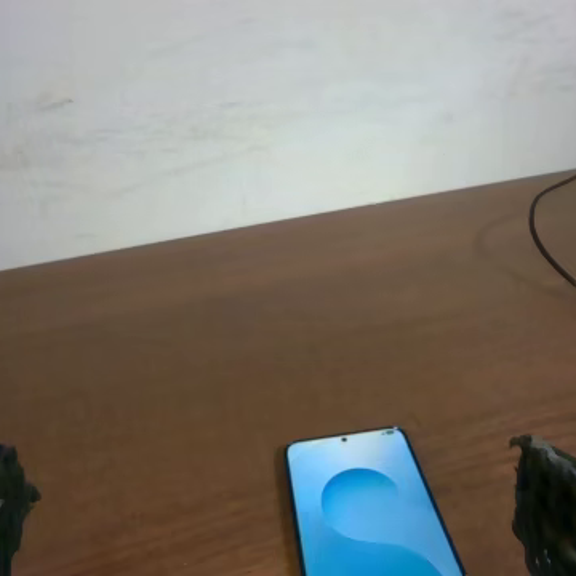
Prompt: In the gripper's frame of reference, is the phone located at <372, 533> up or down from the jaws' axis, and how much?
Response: Go 6.2 in down.

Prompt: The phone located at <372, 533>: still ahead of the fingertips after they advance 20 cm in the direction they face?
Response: No.

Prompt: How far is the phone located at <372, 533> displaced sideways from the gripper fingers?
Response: Close to 2.0 in right.

